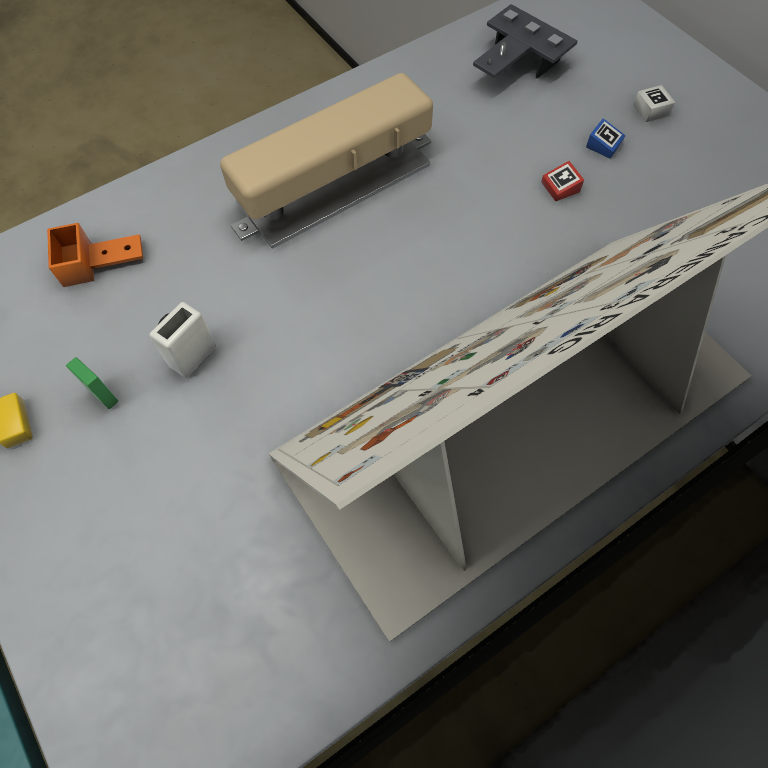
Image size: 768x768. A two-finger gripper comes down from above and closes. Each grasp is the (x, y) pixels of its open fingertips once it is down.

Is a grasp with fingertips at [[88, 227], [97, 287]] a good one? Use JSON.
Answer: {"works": true}

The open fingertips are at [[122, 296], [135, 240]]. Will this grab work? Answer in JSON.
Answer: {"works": false, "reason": "off_balance"}

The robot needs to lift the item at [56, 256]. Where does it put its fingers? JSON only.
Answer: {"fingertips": [[74, 289], [94, 233]]}

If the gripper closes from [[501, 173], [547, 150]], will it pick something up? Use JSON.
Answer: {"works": false, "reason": "misses"}

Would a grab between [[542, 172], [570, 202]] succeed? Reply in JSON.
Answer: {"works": true}

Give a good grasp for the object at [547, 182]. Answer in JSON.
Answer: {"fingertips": [[536, 195], [584, 173]]}

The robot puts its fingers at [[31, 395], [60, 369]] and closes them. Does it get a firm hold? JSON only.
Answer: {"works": false, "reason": "misses"}

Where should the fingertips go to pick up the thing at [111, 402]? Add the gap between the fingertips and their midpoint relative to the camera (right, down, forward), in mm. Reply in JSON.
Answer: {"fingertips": [[80, 399], [110, 373]], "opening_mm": 35, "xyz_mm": [-267, 3, 612]}

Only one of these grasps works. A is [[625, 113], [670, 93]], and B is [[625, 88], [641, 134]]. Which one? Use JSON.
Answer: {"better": "A", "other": "slips"}

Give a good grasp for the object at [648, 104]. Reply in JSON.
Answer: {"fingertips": [[637, 86], [660, 132]]}

